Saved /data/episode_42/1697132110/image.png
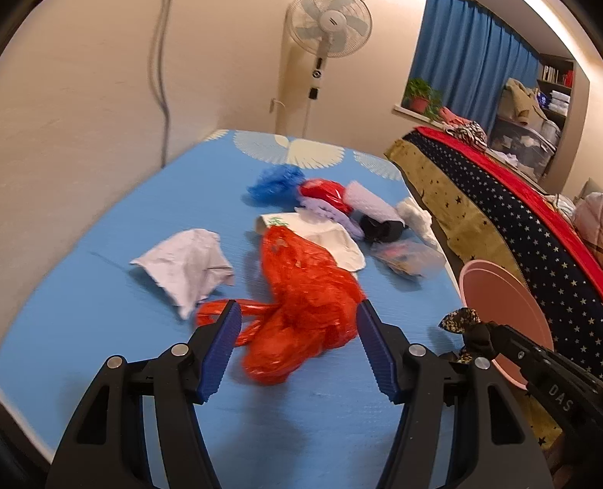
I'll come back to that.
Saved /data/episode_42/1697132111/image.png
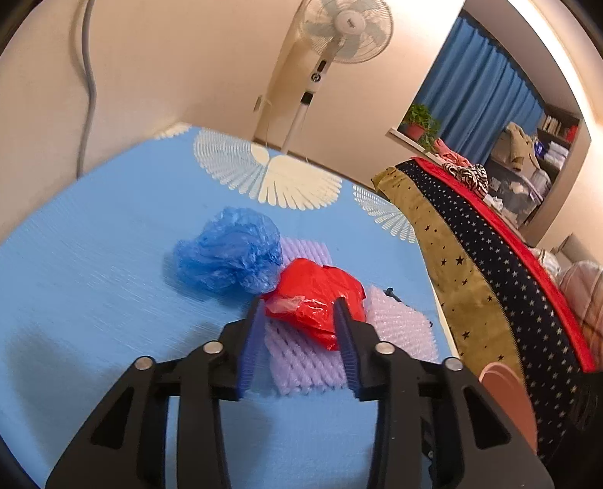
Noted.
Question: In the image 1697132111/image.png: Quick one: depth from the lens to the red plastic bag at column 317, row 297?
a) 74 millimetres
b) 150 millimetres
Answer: b)

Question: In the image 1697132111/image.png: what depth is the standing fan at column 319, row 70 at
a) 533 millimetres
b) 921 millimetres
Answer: b)

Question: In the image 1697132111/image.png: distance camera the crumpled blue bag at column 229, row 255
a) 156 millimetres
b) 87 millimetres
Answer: a)

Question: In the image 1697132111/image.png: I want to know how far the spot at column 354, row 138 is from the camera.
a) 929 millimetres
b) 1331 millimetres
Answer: b)

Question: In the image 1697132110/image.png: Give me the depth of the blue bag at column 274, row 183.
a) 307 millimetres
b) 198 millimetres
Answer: a)

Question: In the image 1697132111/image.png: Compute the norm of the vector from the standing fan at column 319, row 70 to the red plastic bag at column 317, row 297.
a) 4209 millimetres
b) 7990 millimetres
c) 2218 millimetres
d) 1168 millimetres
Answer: d)

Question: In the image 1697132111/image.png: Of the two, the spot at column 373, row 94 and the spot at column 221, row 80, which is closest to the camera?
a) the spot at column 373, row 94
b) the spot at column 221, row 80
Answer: b)

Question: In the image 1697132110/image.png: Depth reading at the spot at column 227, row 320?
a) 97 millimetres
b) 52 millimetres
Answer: a)

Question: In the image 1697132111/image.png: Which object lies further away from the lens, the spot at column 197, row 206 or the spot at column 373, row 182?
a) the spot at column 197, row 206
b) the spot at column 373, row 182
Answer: b)

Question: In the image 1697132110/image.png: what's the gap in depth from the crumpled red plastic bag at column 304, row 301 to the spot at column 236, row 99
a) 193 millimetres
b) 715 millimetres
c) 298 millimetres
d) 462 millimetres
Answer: d)

